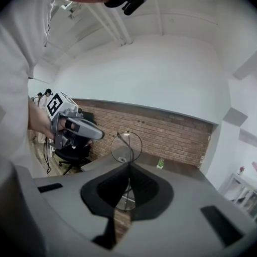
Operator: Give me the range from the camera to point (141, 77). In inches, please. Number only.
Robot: 38.3
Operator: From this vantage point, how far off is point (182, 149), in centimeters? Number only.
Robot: 89.7
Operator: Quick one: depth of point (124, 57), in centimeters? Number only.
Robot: 106.8
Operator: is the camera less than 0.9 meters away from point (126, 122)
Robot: No
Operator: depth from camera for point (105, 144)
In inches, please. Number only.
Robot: 54.9
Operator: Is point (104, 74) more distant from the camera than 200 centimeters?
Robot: No
